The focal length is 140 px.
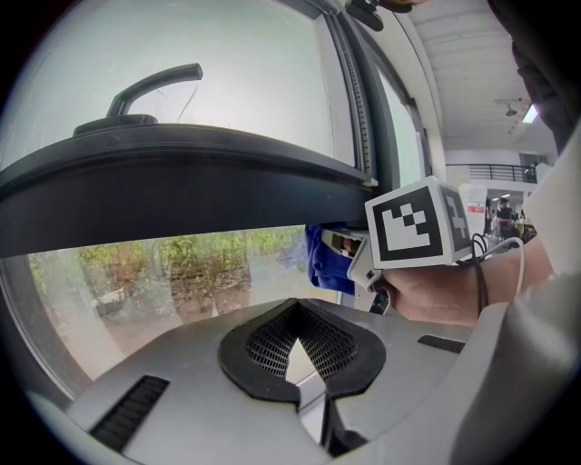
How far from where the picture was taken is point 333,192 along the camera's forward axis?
0.689ft

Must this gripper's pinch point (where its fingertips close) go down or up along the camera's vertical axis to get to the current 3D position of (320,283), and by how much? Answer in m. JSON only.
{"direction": "down", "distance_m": 0.046}

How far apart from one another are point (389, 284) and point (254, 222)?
15.6 centimetres

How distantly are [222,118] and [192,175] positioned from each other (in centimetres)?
11.9

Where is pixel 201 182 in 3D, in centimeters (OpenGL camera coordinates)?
(-8.9, 4.6, -10.9)

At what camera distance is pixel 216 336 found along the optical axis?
0.054m

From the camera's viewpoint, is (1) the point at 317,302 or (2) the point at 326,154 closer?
(1) the point at 317,302

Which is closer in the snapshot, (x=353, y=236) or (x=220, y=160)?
(x=220, y=160)

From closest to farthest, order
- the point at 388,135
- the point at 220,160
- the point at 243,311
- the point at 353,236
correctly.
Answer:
the point at 243,311 < the point at 220,160 < the point at 353,236 < the point at 388,135

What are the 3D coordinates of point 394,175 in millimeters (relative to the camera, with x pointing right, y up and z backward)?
(212, 121, -247)

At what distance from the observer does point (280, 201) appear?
159 millimetres

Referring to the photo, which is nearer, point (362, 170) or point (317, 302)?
point (317, 302)

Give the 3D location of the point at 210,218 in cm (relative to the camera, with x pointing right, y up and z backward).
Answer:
(-8.2, 1.2, -11.8)

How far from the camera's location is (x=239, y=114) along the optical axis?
0.161 meters

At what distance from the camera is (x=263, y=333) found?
0.066m

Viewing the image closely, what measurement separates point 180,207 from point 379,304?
22.2cm

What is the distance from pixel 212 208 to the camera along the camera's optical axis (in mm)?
119

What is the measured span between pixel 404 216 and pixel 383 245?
2.8cm

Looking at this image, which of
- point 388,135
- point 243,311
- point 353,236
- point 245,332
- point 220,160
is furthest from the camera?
point 388,135

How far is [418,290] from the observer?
0.091 meters

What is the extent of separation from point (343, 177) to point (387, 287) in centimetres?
17.2

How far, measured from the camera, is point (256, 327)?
0.216 feet

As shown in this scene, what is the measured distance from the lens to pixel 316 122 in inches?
9.91

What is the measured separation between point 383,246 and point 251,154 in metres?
0.150

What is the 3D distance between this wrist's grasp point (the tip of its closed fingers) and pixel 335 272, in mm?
129

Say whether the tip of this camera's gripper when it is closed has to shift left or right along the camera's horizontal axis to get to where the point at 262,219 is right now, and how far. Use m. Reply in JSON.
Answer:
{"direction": "left", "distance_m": 0.045}

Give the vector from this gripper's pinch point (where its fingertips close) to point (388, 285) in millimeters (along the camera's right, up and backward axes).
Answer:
(86, -2, -9)
